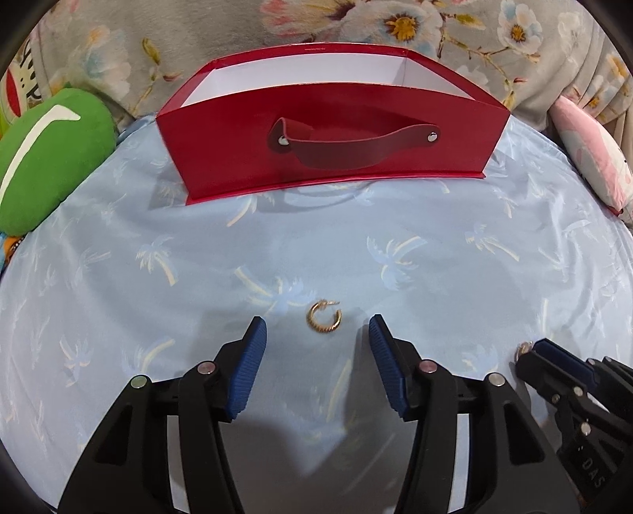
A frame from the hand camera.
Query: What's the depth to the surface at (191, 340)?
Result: approximately 0.120 m
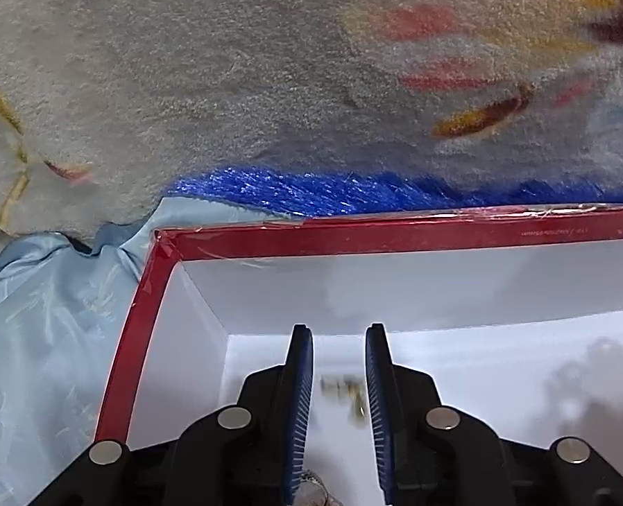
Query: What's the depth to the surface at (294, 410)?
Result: approximately 0.084 m
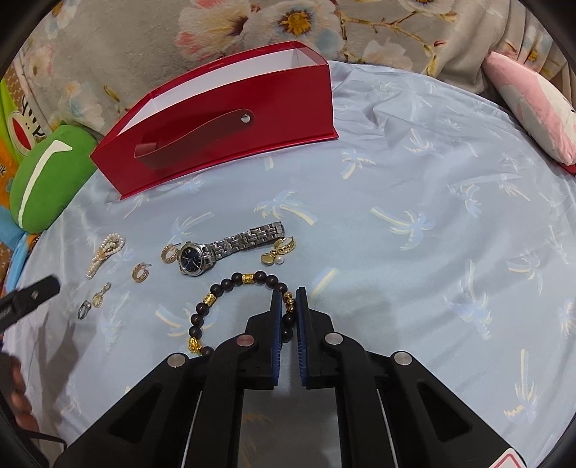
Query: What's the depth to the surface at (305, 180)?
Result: approximately 0.200 m
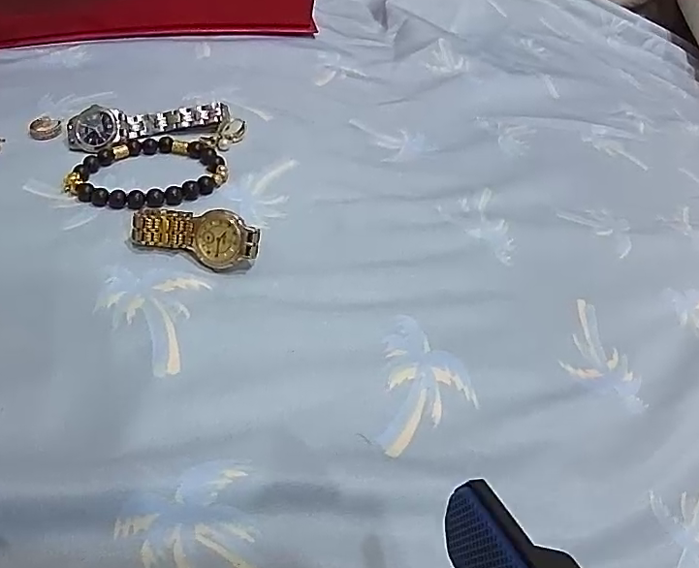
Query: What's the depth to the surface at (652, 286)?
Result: approximately 0.282 m
